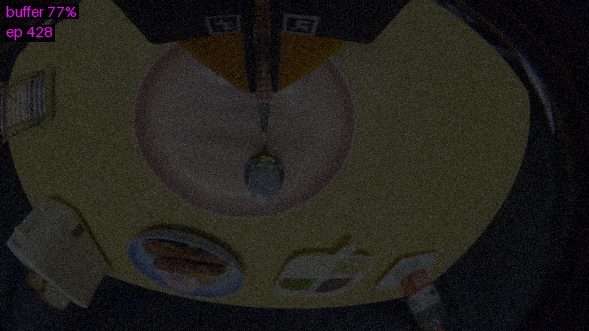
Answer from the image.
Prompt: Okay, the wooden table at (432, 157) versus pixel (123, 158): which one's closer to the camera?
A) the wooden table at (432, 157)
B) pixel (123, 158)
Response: B) pixel (123, 158)

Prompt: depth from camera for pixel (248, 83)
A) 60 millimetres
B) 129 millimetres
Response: B) 129 millimetres

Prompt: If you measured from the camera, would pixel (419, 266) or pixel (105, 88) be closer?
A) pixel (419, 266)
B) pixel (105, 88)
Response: B) pixel (105, 88)

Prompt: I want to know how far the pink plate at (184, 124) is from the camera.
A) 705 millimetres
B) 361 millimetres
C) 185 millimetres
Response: C) 185 millimetres

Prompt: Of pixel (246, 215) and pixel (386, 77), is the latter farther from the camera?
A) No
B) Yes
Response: A) No

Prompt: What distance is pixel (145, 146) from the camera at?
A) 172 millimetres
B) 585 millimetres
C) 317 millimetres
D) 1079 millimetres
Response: A) 172 millimetres

